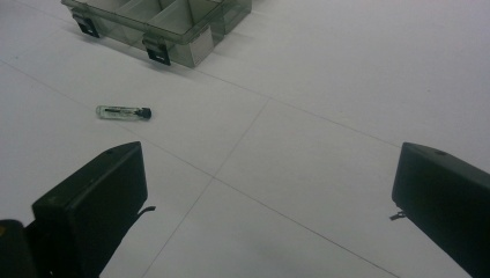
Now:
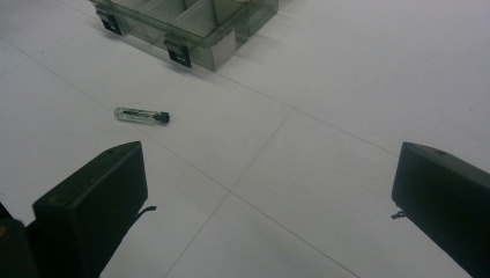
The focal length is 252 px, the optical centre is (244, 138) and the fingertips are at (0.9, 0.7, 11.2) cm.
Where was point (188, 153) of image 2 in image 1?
[172, 145]
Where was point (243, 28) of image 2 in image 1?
[218, 26]
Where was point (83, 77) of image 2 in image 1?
[62, 79]
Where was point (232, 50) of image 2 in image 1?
[210, 47]
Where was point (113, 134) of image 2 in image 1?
[97, 133]
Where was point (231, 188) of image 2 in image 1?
[214, 174]
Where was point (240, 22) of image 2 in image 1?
[216, 20]
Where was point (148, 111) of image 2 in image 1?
[129, 108]
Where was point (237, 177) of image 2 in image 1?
[219, 164]
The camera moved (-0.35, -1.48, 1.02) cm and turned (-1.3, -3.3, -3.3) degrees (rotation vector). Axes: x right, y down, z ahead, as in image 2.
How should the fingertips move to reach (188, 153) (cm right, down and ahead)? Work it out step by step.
Same point in image 1: (172, 145)
Lens distortion: small
With the camera's turn undone = (172, 145) rotated by (1.3, 3.3, 3.3) degrees = (187, 136)
Parallax in y = 136 - 153 = -17 px
Pixels from centre = 136 - 138 = -2 px
Depth = (focal length * move down - pixels from centre * move ahead) / parallax = (252 * (-1.48) - (-2) * 1.02) / (-17) = (-372.96 - (-2.04)) / (-17) = -370.92 / (-17) = 21.8 cm
Right of the camera = (x - centre x) * depth / focal length = (188 - 244) * 21.8 / 252 = -4.8 cm
Down from the camera = (y - centre y) * depth / focal length = (153 - 138) * 21.8 / 252 = 1.3 cm
From the fingertips = (right, down, depth) - fingertips = (-4.8, 1.3, 21.8) - (0.9, 0.7, 11.2) = (-5.7, 0.6, 10.6) cm
If I closed now, would that point be between the fingertips? no
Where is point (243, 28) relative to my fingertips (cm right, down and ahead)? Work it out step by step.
Same point in image 1: (218, 26)
Lens distortion: small
With the camera's turn undone = (218, 26) rotated by (1.3, 3.3, 3.3) degrees = (239, 19)
Parallax in y = 19 - 28 = -9 px, too small to triangulate
Depth by eye: about 25.6 cm
Right of the camera = (x - centre x) * depth / focal length = (243 - 244) * 25.6 / 252 = -0.1 cm
Down from the camera = (y - centre y) * depth / focal length = (28 - 138) * 25.6 / 252 = -11.2 cm
From the fingertips = (right, down, depth) - fingertips = (-0.1, -11.2, 25.6) - (0.9, 0.7, 11.2) = (-1.0, -11.9, 14.4) cm
If I closed now, would that point be between the fingertips? no
